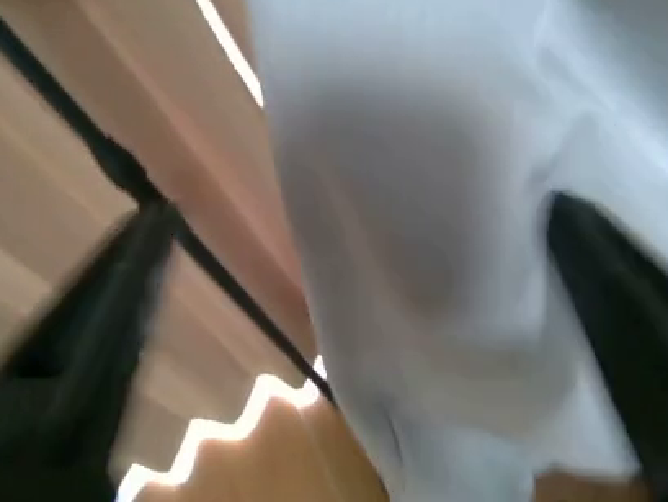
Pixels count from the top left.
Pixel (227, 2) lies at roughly 572 mm from the camera.
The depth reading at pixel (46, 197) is 699 mm.
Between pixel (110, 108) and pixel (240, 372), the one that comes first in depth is pixel (110, 108).
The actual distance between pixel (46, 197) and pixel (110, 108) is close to 162 mm.
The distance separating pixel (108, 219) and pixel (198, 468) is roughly 679 mm.
